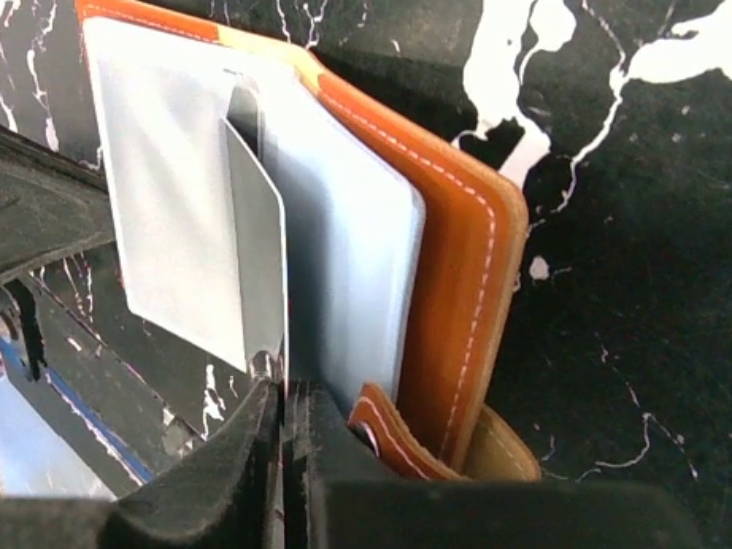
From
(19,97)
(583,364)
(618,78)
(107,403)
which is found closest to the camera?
(618,78)

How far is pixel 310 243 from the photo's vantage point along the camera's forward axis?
13.8 cm

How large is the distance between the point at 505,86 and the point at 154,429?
0.760ft

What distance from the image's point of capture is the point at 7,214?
18.0cm

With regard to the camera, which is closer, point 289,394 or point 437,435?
point 437,435

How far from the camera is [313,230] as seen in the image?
0.446 ft

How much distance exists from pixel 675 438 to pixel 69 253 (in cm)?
17.5

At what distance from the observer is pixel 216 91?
0.149 metres

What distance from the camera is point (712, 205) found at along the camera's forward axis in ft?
0.330

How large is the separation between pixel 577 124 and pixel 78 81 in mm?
164

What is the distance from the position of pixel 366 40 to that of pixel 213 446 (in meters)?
0.084

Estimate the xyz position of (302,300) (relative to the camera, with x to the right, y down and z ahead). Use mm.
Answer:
(-15, 6, 146)

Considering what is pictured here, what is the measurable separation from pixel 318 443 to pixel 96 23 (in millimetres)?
132

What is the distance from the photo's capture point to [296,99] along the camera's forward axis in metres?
0.132

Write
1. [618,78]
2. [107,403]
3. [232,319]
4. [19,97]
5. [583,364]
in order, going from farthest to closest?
[107,403] > [19,97] > [232,319] > [583,364] > [618,78]

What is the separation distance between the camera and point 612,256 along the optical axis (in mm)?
113

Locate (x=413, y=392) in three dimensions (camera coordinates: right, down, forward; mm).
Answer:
(9, 24, 125)

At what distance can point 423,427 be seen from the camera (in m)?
0.123

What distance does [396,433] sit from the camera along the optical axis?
0.357 feet

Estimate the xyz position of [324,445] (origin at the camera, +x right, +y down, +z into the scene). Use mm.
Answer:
(-7, 27, 97)

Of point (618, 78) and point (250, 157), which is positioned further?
point (250, 157)

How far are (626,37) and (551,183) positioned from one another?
1.02 inches

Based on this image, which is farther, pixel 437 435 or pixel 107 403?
pixel 107 403
